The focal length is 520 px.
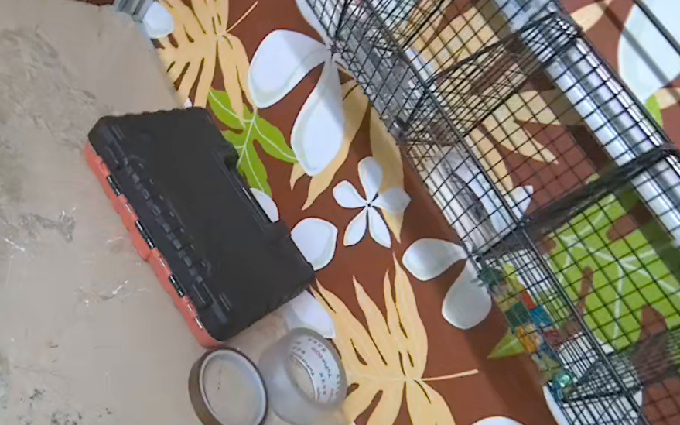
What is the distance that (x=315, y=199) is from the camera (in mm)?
681

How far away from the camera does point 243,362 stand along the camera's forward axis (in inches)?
21.66

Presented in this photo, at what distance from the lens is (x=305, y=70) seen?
0.679m

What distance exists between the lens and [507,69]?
1.789 ft

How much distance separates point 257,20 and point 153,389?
0.475 metres

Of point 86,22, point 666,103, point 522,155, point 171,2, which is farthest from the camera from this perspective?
point 171,2

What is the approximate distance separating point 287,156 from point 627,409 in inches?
17.08

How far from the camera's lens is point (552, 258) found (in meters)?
0.535

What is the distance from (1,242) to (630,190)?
1.804 ft

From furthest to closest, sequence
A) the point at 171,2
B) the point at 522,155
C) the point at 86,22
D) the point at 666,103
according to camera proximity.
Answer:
the point at 171,2, the point at 86,22, the point at 522,155, the point at 666,103

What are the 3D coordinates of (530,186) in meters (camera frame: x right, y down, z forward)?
(0.167, -0.019, 0.544)

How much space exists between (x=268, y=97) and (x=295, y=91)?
0.045 metres

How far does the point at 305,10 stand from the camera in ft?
2.215

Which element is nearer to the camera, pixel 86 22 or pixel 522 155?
pixel 522 155

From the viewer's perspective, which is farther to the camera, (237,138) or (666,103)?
(237,138)

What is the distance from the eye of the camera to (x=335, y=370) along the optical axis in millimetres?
608

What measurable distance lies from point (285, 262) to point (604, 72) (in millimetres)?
342

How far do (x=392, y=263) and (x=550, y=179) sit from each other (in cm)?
17.7

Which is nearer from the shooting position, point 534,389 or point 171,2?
point 534,389

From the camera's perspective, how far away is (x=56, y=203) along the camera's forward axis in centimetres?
50.0

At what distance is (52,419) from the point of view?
1.245 ft

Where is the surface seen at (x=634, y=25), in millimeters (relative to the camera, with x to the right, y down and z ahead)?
(224, -135, 500)

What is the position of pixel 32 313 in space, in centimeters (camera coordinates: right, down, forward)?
(-27.7, 8.4, 41.6)
